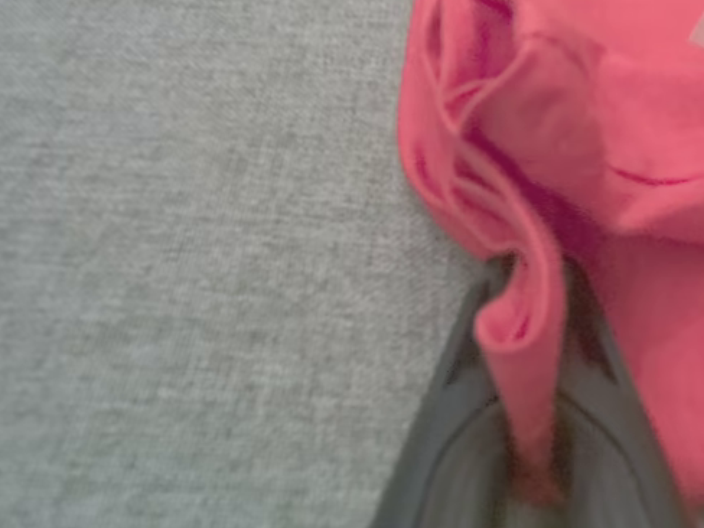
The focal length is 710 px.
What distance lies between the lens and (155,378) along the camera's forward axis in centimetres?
9.5

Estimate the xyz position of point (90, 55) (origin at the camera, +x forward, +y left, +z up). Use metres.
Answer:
(0.132, 0.044, 0.036)

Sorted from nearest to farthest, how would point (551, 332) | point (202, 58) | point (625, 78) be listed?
point (551, 332) → point (625, 78) → point (202, 58)

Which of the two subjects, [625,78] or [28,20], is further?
[28,20]

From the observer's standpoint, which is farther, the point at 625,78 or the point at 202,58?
the point at 202,58

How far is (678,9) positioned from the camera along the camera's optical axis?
12.3cm

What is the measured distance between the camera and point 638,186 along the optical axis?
0.093 metres

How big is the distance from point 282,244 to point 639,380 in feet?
0.173

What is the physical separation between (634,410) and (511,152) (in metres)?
0.038

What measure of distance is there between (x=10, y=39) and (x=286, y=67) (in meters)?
0.048

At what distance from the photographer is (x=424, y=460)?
72 millimetres

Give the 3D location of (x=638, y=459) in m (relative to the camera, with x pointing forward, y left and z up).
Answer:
(0.067, -0.028, -0.020)

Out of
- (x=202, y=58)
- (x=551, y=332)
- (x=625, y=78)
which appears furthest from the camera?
(x=202, y=58)

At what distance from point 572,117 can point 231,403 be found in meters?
0.056

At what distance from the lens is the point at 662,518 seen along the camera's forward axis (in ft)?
0.203

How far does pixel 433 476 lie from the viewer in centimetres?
7.0

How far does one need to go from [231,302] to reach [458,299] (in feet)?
0.098

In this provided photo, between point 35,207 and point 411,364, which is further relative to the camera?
point 35,207

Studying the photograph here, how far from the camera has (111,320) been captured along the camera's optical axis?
10.0cm

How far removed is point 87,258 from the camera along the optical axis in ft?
0.348

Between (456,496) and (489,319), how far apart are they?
0.022 m

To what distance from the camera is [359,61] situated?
0.417ft

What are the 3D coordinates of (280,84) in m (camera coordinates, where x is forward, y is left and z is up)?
(0.124, 0.012, 0.031)
